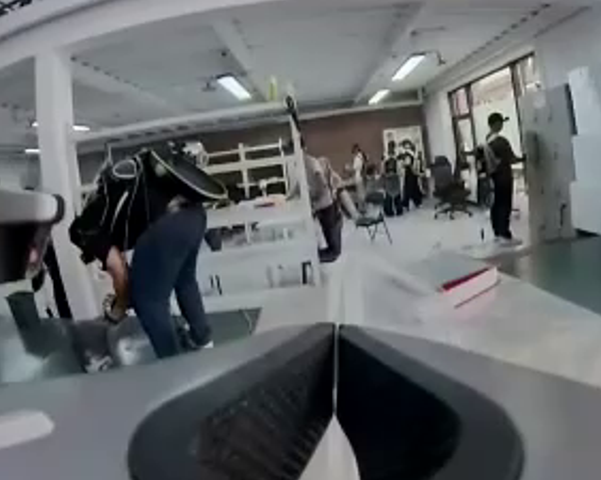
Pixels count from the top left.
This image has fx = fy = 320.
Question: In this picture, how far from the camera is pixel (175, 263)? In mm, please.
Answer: About 1651 mm.

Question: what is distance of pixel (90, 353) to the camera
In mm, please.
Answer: About 1815 mm.

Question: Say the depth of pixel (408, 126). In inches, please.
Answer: About 192.7 in.

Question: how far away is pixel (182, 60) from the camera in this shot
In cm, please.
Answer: About 340.0 cm.

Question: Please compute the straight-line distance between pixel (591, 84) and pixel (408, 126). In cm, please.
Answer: About 305.8 cm.

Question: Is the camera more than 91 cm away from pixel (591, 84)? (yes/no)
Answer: Yes.

